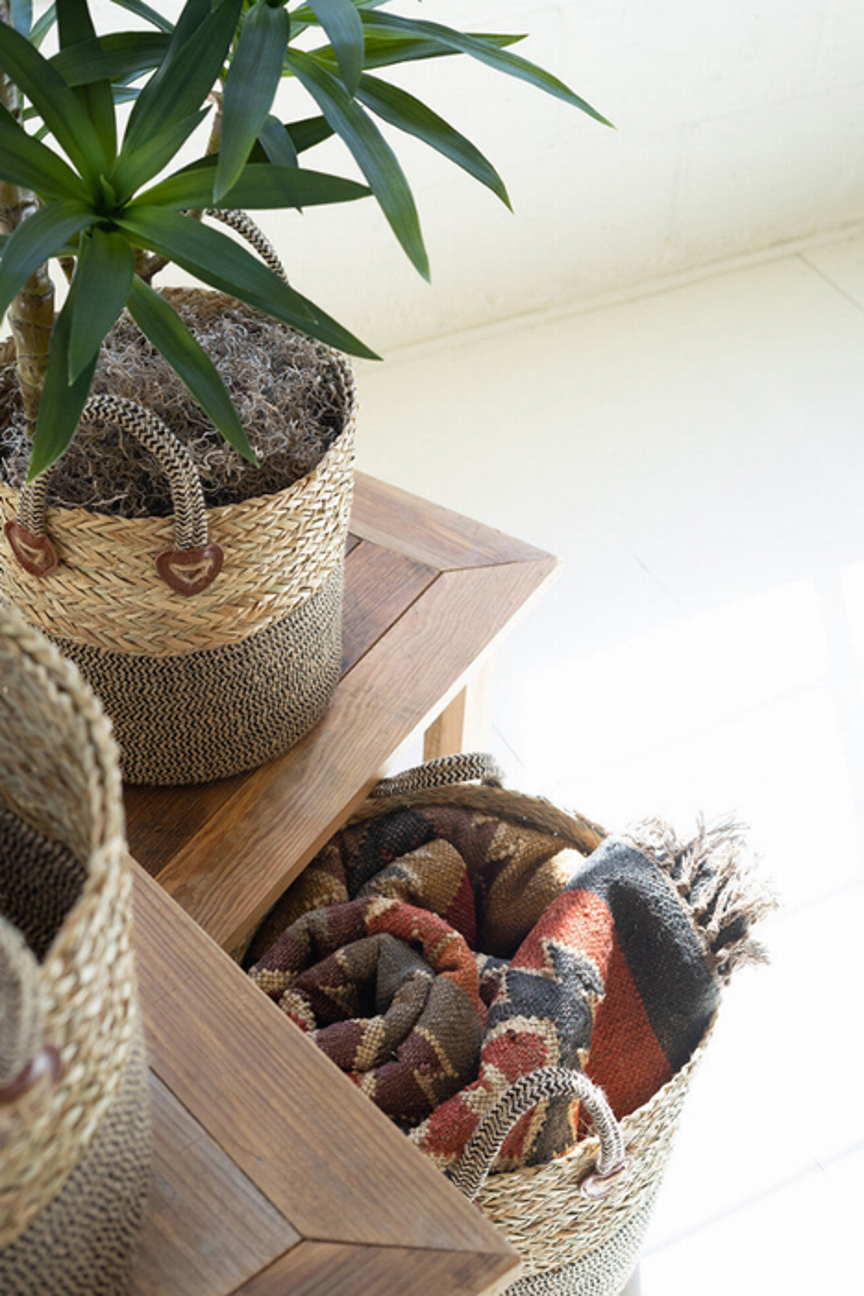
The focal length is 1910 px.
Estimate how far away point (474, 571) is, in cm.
155.2
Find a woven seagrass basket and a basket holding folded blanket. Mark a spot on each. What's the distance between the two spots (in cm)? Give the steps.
Woven seagrass basket: at (578, 1187), depth ≈ 128.6 cm
Basket holding folded blanket: at (518, 998), depth ≈ 131.5 cm
Difference across the image ≈ 12.8 cm
Depth difference = 131.5 − 128.6 = 2.9 cm
Straight-line distance = √(difference across the image² + depth difference²) = √(12.8² + 2.9²) = 13.1 cm
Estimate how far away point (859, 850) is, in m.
1.879
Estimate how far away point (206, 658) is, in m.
1.277
